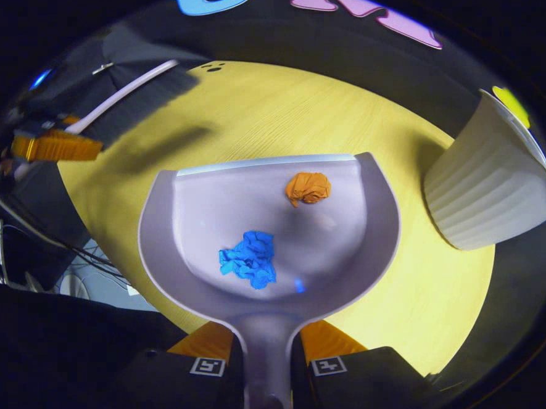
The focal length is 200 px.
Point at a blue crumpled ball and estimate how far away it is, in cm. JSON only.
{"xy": [249, 258], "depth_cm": 15.4}
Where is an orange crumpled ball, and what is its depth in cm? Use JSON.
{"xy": [308, 187], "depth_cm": 15.7}
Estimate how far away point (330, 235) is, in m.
0.152
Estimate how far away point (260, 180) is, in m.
0.167
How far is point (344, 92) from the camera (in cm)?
28.2
